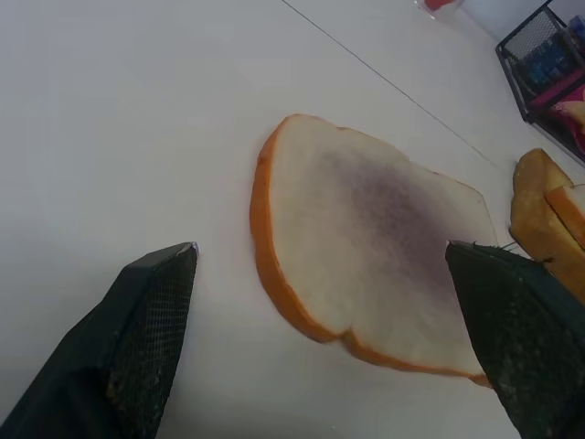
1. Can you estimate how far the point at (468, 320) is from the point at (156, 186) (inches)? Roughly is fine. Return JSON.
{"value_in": 4}
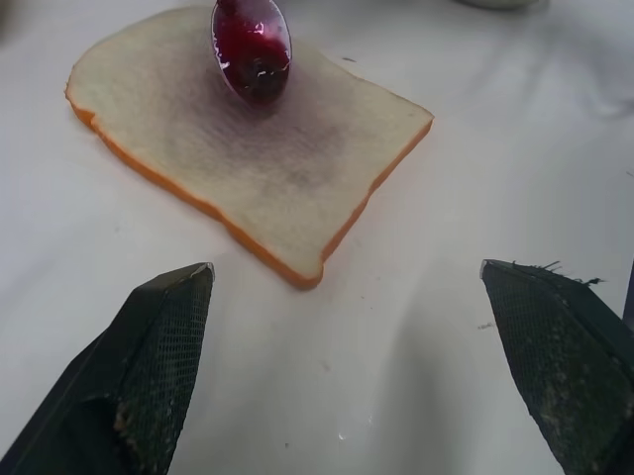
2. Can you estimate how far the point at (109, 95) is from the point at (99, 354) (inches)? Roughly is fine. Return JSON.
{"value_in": 5}
